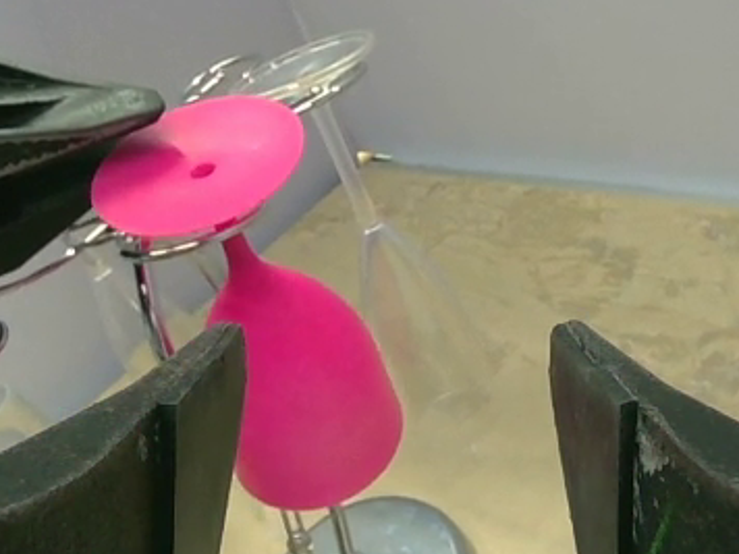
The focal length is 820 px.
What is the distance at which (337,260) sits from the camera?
894 mm

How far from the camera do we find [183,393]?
109 mm

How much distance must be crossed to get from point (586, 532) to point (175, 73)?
860mm

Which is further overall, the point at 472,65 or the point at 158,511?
the point at 472,65

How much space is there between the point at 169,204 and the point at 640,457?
0.20 meters

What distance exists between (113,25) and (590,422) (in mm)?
834

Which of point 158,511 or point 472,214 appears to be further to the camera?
point 472,214

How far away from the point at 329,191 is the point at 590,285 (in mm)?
458

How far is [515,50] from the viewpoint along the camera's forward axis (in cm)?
81.6

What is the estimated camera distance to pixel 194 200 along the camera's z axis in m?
0.27

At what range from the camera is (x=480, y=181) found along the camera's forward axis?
911 mm

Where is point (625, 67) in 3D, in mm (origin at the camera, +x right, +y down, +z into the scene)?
(238, -195, 741)

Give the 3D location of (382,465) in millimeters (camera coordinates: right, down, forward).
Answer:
(6, 80, 349)

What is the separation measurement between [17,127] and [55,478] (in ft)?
0.74

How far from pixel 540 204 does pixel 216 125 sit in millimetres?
591

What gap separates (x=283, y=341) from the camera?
30.8cm

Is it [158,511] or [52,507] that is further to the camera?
[158,511]

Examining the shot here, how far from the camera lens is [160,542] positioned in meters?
0.10

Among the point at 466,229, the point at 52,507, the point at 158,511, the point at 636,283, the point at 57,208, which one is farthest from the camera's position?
the point at 466,229

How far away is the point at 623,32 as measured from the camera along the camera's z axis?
0.72 metres

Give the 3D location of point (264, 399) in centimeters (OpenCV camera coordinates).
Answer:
(-3.9, 4.6, 31.1)

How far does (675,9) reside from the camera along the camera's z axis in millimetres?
670

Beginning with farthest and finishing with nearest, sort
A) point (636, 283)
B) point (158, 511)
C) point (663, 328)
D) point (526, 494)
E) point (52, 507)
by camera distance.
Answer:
point (636, 283) > point (663, 328) > point (526, 494) > point (158, 511) > point (52, 507)
